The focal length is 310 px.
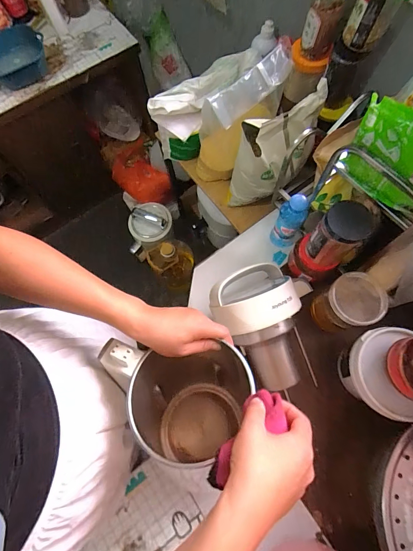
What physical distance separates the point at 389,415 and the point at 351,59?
1.977ft

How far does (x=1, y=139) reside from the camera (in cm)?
90.9

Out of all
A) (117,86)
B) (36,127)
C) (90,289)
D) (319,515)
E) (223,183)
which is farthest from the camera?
(117,86)

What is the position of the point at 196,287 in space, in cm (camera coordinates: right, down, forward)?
(-2.4, 2.2, 68.6)

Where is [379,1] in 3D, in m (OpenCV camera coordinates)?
(0.266, -0.424, 0.439)

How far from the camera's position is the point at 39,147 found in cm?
102.0

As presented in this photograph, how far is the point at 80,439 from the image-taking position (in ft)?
1.266

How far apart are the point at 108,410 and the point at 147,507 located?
25.4 cm

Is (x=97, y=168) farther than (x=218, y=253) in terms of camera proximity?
Yes

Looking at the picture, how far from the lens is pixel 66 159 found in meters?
1.144

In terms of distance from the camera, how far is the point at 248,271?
22.27 inches

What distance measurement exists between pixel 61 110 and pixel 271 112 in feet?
2.380

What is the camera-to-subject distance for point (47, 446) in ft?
1.157

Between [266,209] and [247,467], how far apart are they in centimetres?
58.6

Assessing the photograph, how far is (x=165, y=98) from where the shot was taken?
676 mm

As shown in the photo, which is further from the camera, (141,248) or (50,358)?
(141,248)

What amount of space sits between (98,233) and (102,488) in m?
0.983

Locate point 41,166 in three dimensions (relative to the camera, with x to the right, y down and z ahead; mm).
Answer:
(-622, -414, 1101)

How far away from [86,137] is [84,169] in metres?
0.140

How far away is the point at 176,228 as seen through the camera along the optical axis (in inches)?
57.92

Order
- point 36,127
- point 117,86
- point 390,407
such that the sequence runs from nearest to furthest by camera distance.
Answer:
point 390,407, point 36,127, point 117,86

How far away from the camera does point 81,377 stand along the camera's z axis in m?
0.419

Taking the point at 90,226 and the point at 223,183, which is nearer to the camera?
the point at 223,183
